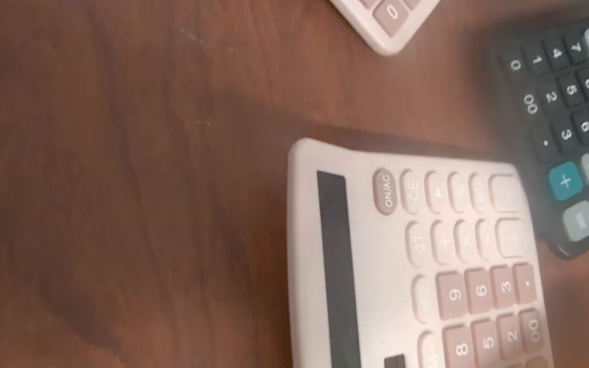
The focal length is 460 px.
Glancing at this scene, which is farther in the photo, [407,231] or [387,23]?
[387,23]

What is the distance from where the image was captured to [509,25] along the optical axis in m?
0.271

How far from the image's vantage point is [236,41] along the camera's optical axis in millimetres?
218

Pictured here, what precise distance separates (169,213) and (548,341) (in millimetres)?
194

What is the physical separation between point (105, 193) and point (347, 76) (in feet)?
0.383

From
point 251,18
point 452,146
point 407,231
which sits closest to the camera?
point 407,231

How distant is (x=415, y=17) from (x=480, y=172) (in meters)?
0.084

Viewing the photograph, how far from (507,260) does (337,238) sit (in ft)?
0.352

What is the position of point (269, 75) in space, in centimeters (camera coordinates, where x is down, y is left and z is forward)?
(-4.7, 0.9, 21.9)

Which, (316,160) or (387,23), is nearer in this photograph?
(316,160)

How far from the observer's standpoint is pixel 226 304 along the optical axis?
0.637ft

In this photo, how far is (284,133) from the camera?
0.708ft

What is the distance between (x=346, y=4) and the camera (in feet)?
0.713

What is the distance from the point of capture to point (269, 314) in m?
0.198

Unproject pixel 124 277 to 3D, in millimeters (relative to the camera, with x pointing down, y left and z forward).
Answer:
(31, 59, 187)

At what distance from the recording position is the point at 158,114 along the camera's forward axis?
0.661ft

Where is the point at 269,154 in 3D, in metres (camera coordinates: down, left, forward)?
(-0.012, 0.009, 0.211)

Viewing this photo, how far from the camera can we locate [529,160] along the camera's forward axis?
0.234m

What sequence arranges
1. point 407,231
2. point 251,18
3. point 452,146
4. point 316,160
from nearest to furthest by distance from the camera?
point 316,160 → point 407,231 → point 251,18 → point 452,146

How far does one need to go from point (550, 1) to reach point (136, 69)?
0.265m

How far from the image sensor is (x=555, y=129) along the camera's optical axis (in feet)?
0.776

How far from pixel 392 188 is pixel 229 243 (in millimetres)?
70

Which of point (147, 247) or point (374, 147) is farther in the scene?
point (374, 147)
